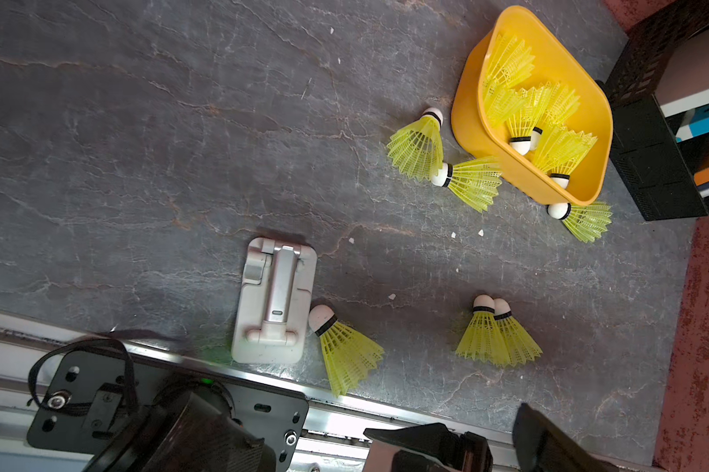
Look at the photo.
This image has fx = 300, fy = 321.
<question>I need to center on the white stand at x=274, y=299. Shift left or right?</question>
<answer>Compared with the jaws, the white stand at x=274, y=299 is off to the left.</answer>
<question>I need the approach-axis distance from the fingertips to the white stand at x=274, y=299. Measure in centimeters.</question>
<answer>Along the tool axis, the white stand at x=274, y=299 sits beyond the tool tip by 16.4 centimeters.</answer>
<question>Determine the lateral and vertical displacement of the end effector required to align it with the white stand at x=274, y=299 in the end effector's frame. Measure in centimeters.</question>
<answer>The in-plane displacement from the gripper axis to the white stand at x=274, y=299 amounts to 9.0 centimeters to the left and 6.5 centimeters down.</answer>
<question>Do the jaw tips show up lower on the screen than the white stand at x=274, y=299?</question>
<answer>Yes.</answer>
